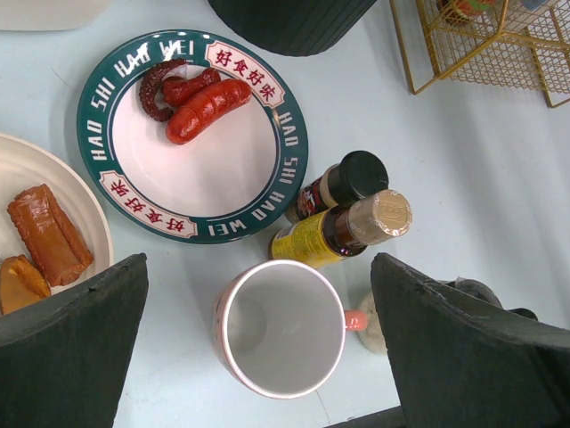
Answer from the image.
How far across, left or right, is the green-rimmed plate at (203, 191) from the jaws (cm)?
left by 5cm

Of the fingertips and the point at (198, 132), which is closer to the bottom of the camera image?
the fingertips

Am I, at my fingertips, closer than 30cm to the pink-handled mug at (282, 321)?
yes

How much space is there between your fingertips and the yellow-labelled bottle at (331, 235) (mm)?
113mm

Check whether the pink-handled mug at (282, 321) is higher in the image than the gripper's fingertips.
no

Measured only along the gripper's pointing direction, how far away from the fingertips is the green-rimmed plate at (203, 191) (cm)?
15cm

